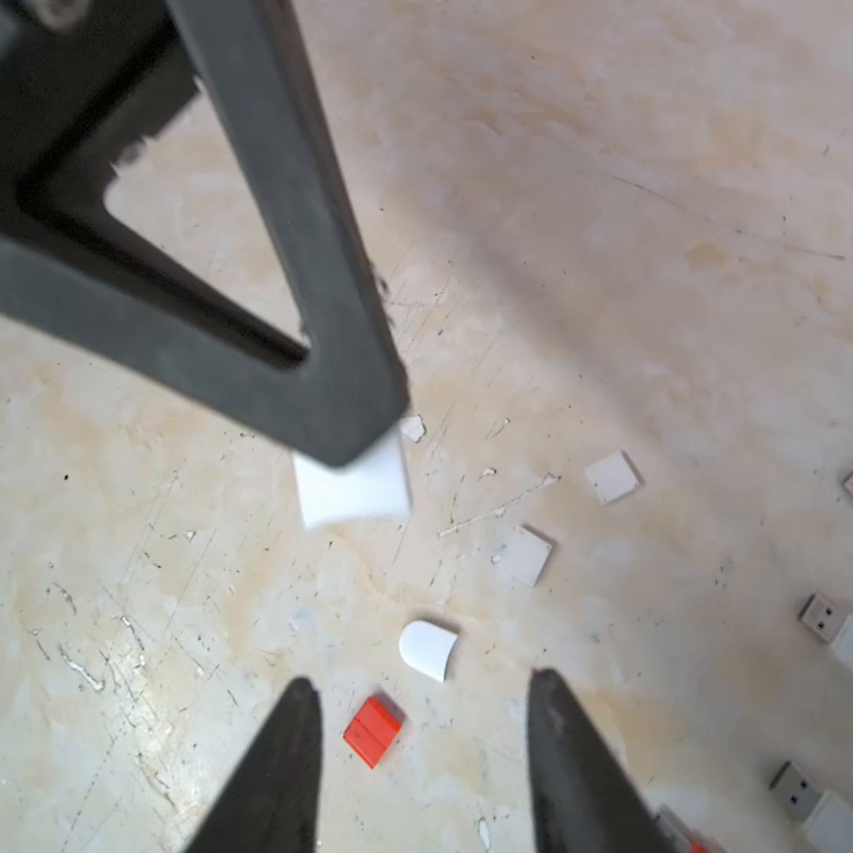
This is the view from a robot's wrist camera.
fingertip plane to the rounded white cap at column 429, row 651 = 0.10 metres
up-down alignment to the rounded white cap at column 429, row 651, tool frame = down by 0.10 metres
